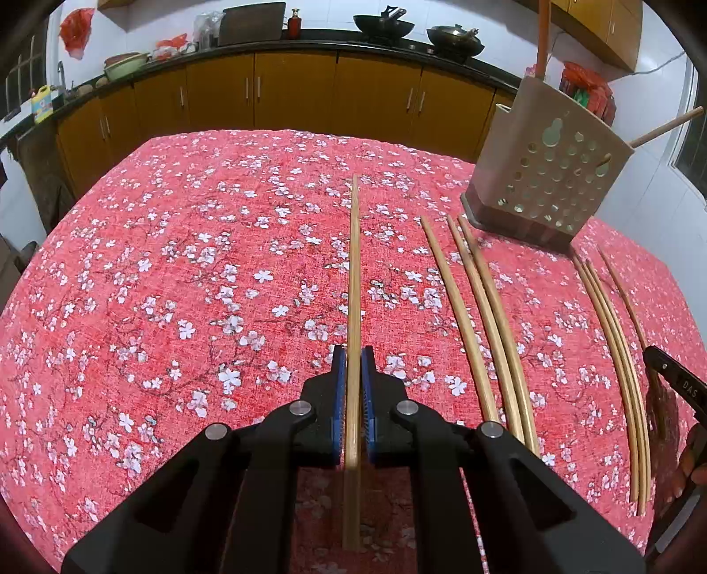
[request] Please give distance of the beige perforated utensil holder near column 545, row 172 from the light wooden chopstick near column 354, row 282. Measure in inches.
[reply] The distance is about 7.2 in.
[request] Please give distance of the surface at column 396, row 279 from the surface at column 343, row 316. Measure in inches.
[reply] The distance is about 1.8 in.
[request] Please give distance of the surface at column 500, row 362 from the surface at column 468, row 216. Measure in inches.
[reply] The distance is about 5.7 in.
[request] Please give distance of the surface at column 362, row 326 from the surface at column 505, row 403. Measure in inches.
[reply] The distance is about 3.6 in.
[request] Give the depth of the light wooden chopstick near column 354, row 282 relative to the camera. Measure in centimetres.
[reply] 16.1 cm from the camera.
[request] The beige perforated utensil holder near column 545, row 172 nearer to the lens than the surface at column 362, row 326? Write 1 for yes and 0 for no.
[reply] 0
